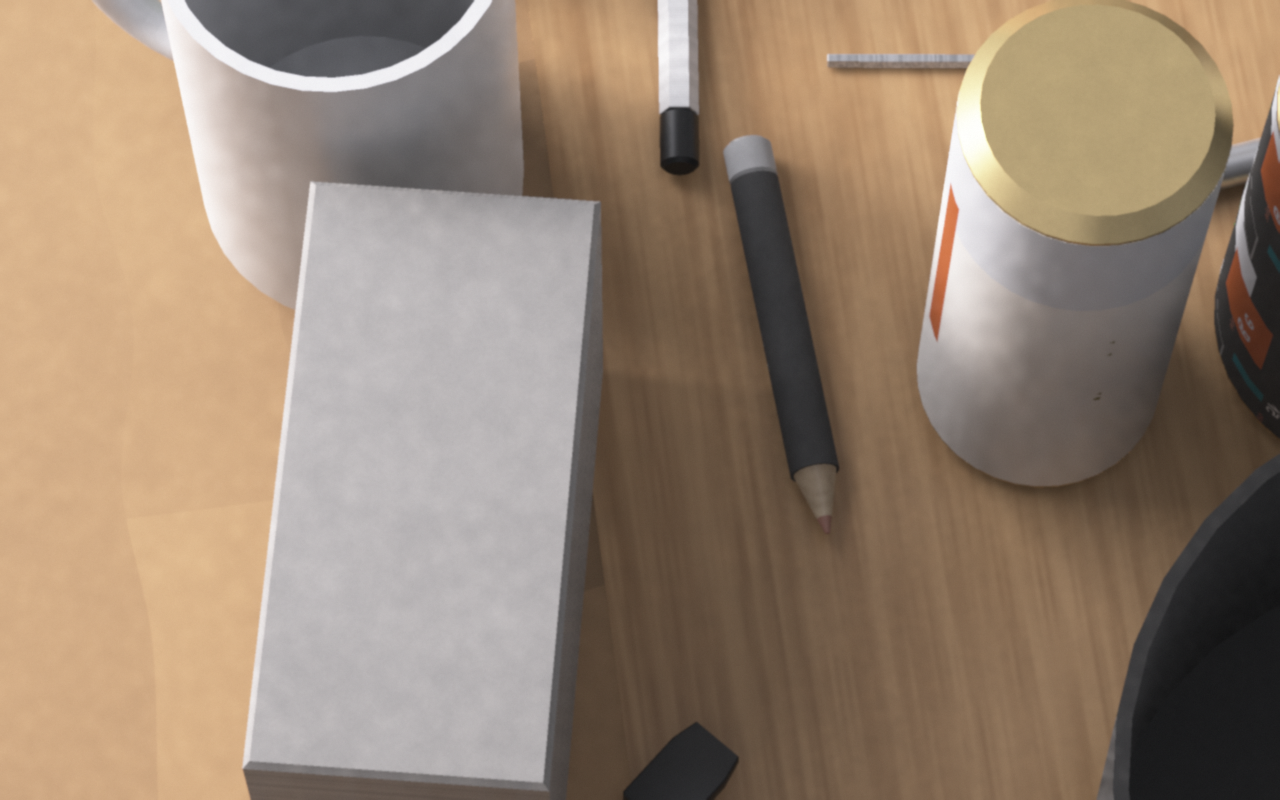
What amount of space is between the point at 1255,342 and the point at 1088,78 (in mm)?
111

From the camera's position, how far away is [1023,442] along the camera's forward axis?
0.920 meters

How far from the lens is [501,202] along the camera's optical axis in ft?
2.871

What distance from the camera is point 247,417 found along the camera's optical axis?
3.126ft

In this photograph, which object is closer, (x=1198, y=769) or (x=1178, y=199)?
(x=1178, y=199)

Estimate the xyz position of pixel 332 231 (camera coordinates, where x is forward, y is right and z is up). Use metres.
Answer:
(0.873, -0.062, 0.034)

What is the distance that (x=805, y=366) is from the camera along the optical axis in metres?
0.946

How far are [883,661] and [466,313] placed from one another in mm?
131

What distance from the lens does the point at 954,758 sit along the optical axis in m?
0.923

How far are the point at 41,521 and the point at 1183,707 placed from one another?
9.78 inches

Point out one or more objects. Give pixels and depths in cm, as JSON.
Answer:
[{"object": "block", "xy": [430, 500], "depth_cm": 85.0}, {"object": "pen", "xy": [783, 322], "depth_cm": 95.0}]

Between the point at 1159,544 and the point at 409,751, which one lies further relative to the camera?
the point at 1159,544

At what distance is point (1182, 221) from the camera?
2.719 feet

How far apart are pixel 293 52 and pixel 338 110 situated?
0.121 metres

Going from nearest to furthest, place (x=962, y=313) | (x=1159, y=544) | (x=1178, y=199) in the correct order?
(x=1178, y=199)
(x=962, y=313)
(x=1159, y=544)

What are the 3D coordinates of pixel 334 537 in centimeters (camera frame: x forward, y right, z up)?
(84.7, -5.9, -2.7)

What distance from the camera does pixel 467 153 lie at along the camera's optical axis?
90.8cm

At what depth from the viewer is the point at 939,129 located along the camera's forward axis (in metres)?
0.980
